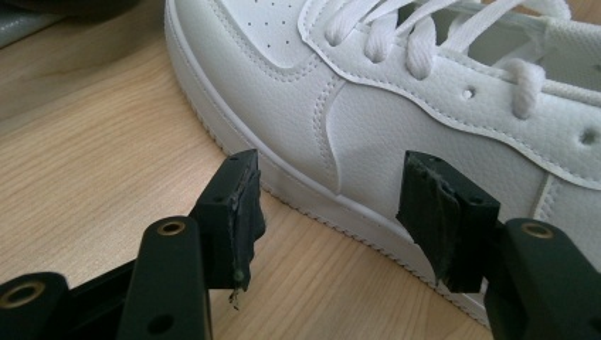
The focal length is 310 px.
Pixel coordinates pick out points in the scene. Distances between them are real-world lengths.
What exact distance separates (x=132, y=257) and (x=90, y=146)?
5.5cm

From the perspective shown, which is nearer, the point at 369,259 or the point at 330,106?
the point at 330,106

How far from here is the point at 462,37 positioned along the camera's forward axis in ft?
0.337

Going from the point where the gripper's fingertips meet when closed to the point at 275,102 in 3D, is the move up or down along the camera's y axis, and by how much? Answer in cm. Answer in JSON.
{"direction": "up", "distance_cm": 3.2}

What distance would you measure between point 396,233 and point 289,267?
50mm

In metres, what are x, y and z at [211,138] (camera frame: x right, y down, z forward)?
(-0.044, -0.016, 0.156)

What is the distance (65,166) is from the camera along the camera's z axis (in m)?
0.133

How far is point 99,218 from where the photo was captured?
0.128 metres

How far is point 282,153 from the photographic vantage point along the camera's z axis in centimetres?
12.7

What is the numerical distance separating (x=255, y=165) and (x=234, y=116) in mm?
42

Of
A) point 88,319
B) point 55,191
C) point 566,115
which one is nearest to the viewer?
point 88,319

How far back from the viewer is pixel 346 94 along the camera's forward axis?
0.111 metres

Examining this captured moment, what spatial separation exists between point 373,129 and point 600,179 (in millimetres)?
64

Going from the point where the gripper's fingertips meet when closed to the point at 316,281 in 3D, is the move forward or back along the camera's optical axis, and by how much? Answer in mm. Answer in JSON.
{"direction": "forward", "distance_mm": 30}

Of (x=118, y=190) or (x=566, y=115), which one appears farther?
(x=118, y=190)

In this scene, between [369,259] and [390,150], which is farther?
[369,259]

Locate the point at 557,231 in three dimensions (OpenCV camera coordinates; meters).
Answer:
(0.056, 0.013, 0.065)

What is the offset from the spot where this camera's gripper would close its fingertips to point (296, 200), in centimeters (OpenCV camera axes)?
(-1.2, 0.8, 3.2)

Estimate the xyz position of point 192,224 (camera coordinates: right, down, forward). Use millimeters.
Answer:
(-25, 13, 70)

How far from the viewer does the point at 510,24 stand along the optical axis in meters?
0.107

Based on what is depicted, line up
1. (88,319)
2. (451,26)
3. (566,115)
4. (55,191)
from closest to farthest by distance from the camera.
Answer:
(88,319), (566,115), (451,26), (55,191)

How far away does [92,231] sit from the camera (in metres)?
0.126

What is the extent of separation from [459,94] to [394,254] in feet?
0.272

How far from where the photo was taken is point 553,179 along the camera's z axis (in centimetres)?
8.7

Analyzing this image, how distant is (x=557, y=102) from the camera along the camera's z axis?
0.085 m

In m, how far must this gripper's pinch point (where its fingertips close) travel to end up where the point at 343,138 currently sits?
0.019

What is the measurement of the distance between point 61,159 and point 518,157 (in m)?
0.174
